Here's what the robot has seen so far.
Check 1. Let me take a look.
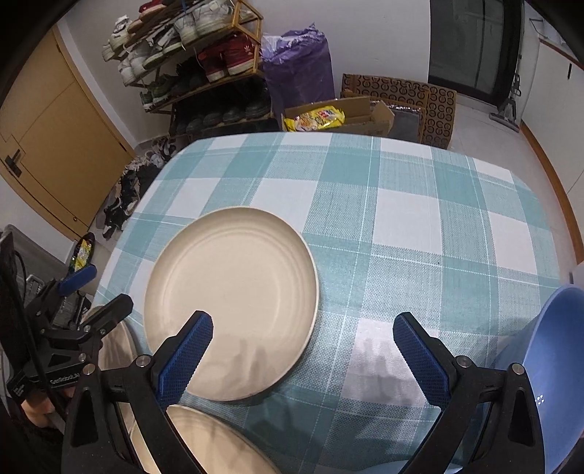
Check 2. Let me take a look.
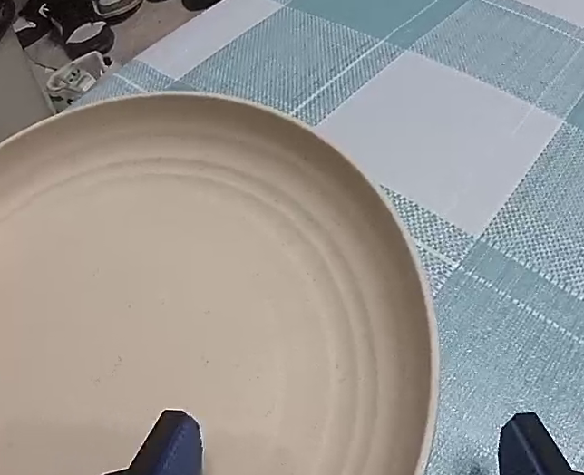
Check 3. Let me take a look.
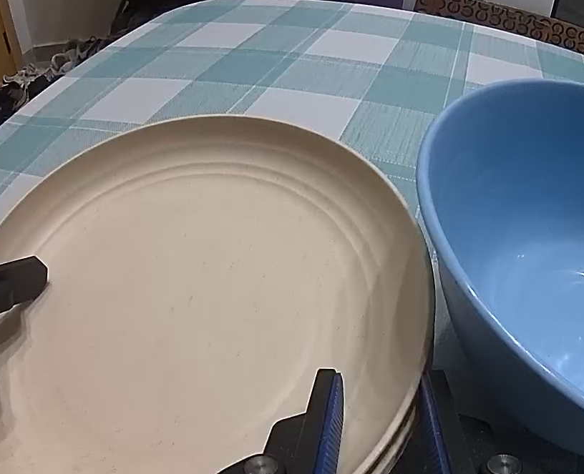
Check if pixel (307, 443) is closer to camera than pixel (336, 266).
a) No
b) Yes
b

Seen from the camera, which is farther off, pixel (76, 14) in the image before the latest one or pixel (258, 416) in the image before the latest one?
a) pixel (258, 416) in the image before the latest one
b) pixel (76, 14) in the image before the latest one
b

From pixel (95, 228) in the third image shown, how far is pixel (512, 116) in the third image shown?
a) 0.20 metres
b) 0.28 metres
a

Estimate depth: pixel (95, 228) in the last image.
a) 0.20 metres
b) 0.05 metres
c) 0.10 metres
a

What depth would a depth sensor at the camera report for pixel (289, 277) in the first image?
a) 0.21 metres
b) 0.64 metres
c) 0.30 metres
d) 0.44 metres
a

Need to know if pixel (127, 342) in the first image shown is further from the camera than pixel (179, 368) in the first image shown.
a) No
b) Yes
b

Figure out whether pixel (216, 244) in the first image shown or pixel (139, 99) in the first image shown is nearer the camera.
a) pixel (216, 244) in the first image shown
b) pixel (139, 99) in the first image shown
a

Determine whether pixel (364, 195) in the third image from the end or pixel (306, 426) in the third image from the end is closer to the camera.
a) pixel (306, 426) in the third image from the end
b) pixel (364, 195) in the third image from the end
a

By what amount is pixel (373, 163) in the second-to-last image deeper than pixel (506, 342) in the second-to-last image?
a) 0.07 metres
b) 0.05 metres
b

